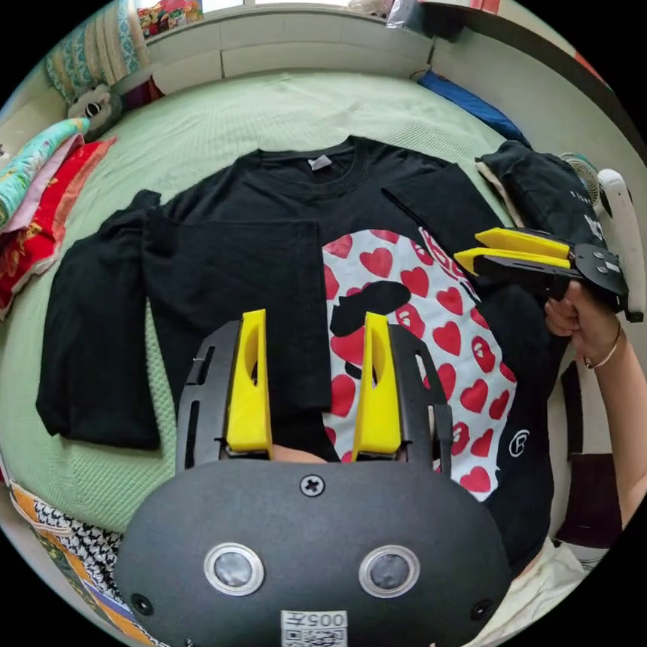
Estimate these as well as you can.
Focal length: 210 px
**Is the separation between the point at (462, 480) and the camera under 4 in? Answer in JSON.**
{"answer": false}

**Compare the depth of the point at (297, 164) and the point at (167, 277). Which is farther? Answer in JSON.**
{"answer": "point at (297, 164)"}

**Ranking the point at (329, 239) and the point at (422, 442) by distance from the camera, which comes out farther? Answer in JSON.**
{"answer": "point at (329, 239)"}

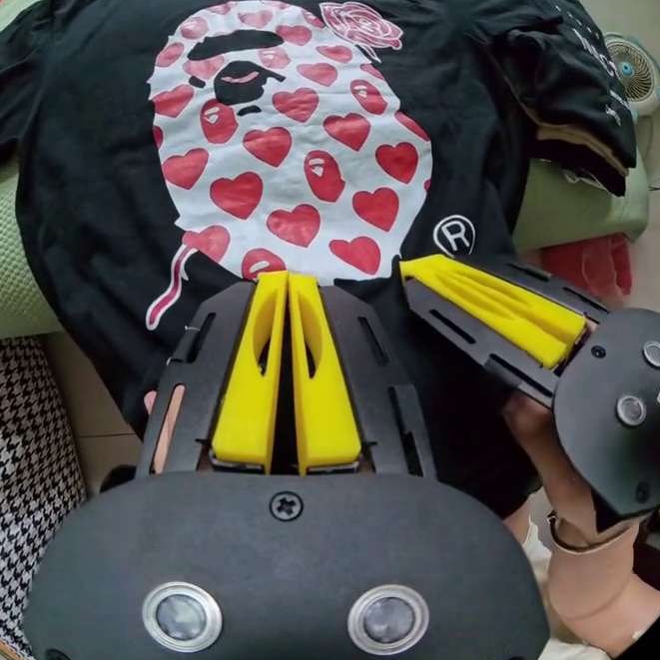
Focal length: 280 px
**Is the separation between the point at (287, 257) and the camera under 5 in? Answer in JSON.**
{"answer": false}

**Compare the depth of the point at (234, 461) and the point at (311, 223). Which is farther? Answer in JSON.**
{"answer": "point at (311, 223)"}

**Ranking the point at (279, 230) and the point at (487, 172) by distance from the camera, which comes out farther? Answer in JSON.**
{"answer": "point at (487, 172)"}

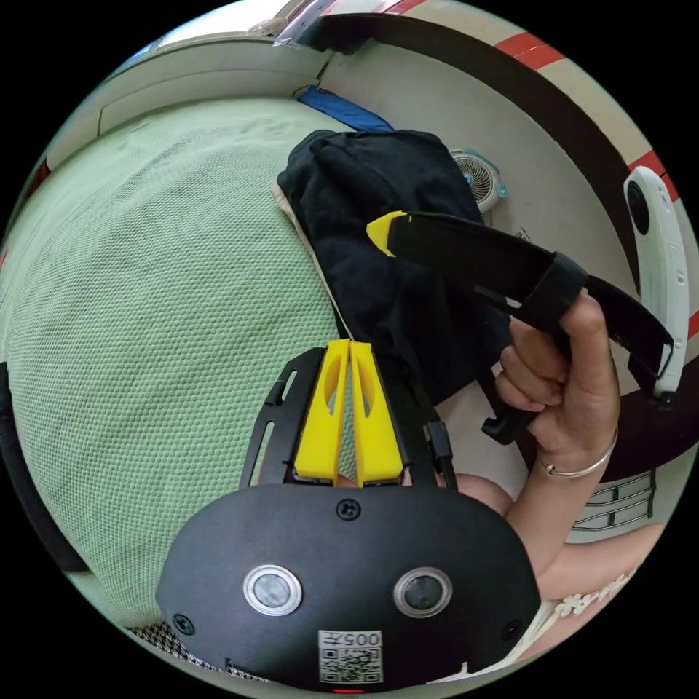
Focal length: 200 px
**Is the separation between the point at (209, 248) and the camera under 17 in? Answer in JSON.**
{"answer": true}

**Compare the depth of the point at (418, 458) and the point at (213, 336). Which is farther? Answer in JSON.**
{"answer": "point at (213, 336)"}

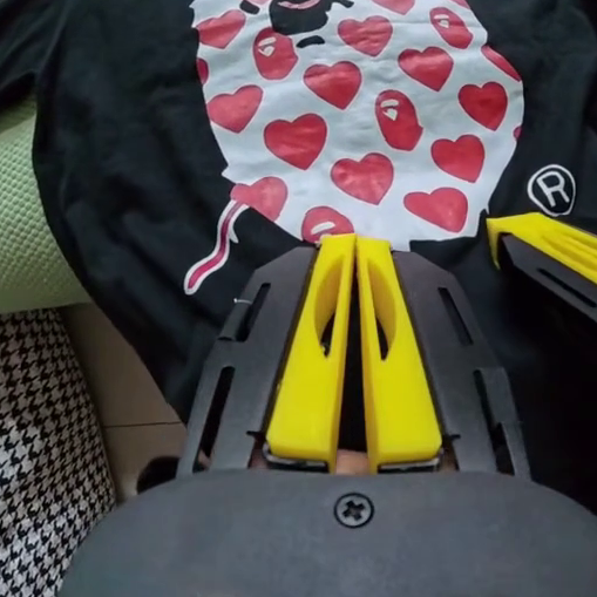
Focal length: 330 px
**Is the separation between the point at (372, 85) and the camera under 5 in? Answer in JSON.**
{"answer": false}

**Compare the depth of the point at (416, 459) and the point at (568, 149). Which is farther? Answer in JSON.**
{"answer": "point at (568, 149)"}

